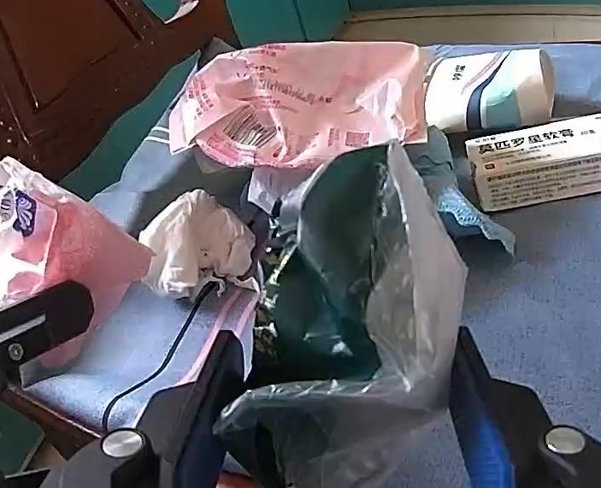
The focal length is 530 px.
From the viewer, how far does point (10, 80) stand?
12.39 inches

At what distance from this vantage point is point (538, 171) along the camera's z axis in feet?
0.879

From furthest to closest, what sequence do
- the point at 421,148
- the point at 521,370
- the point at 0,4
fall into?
1. the point at 0,4
2. the point at 421,148
3. the point at 521,370

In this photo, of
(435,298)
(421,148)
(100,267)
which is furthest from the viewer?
(421,148)

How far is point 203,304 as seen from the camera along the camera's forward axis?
302mm

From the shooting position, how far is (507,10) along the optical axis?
4.691ft

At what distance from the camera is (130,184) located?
43.6cm

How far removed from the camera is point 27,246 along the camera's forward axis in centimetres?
16.6

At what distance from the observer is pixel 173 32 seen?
445mm

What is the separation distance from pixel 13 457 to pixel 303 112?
0.747 m

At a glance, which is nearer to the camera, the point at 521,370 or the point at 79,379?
the point at 521,370

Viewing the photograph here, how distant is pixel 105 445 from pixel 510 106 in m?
0.302

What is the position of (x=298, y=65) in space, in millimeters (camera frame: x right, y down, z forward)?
(-2, -92, 262)

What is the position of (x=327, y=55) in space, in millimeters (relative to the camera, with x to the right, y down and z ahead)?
(13, -98, 264)

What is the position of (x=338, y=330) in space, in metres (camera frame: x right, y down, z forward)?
(0.007, 0.017, 0.104)

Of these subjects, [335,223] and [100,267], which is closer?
[335,223]

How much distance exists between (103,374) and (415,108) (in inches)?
8.68

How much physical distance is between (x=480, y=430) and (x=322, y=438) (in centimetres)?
3.3

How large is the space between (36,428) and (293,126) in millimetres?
737

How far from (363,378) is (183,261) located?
0.665 ft

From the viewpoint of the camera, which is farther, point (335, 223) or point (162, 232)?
point (162, 232)

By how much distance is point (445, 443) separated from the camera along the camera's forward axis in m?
0.194

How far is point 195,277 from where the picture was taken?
11.48 inches
